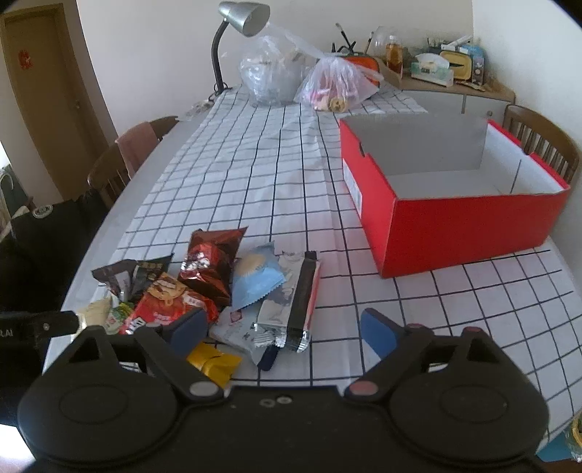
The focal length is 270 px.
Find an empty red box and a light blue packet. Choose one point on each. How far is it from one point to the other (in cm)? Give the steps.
Empty red box: pixel (455, 225), depth ≈ 22.5 cm
Light blue packet: pixel (255, 277), depth ≈ 26.3 cm
Offset in the image plane ≈ 20.0 cm
Depth offset = 26.3 − 22.5 = 3.8 cm
Total distance = √(offset in the image plane² + depth offset²) = √(20.0² + 3.8²) = 20.4 cm
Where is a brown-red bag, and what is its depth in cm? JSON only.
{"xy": [212, 262], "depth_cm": 27.7}
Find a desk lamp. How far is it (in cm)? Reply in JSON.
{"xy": [243, 21], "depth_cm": 61.7}
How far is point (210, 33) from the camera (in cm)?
84.0
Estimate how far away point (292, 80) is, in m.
0.702
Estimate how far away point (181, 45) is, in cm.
85.9
